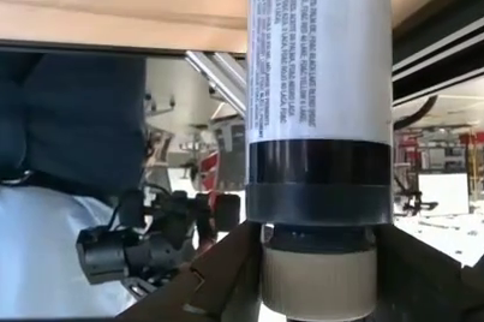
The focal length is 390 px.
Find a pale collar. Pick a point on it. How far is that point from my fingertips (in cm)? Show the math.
Where the fingertips would meet: at (322, 240), depth ~ 10.9 cm
Pale collar: at (320, 281), depth ~ 8.5 cm
Forward = object depth - fingertip depth = 8.5 - 10.9 = -2.4 cm
Right of the fingertips ~ -0.3 cm
Down from the fingertips ~ 0.5 cm
Straight-line distance = sqrt(forward**2 + right**2 + down**2) = sqrt((-2.4)**2 + (-0.3)**2 + 0.5**2) = 2.5 cm
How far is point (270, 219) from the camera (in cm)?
8.8
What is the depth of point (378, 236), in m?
0.10
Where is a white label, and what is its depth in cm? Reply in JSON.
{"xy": [320, 65], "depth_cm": 8.4}
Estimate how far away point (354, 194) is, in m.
0.08
